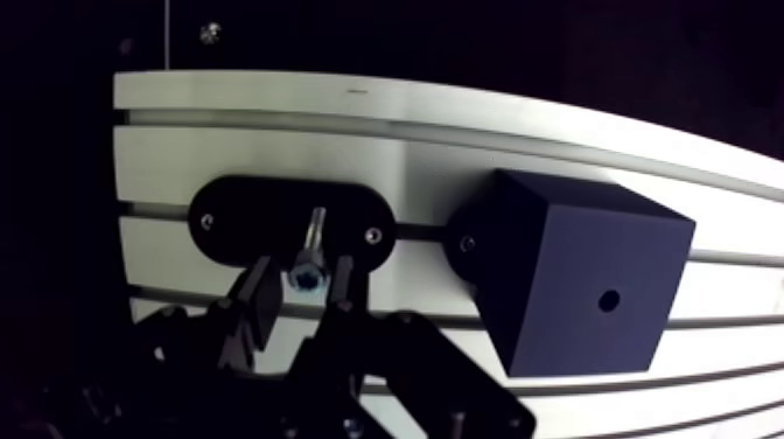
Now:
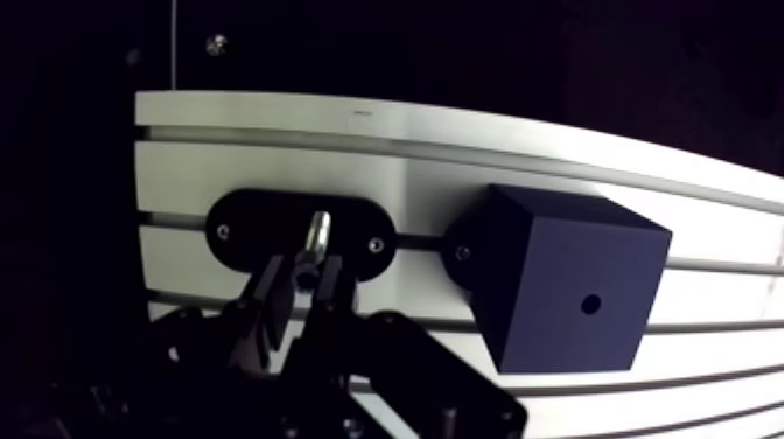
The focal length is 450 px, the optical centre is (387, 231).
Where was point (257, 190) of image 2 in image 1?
[243, 177]
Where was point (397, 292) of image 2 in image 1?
[395, 286]
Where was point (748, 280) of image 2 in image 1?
[762, 273]
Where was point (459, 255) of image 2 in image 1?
[463, 246]
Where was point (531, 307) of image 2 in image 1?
[545, 304]
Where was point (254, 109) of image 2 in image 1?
[240, 88]
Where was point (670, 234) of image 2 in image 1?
[693, 224]
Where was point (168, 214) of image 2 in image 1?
[150, 204]
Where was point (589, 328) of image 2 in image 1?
[607, 328]
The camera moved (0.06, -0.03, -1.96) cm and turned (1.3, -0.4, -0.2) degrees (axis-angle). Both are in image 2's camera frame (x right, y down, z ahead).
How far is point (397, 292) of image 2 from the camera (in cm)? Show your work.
Same point in image 1: (395, 286)
Lens distortion: small
With the camera's turn undone = (395, 286) rotated by (-1.3, 0.4, 0.2) degrees = (398, 296)
Disparity in y = 296 - 292 = 4 px, too small to triangulate
Depth ≈ 25.4 cm
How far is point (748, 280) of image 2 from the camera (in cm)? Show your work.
Same point in image 1: (762, 273)
Lens distortion: too large to triangulate
Depth ≈ 26.4 cm
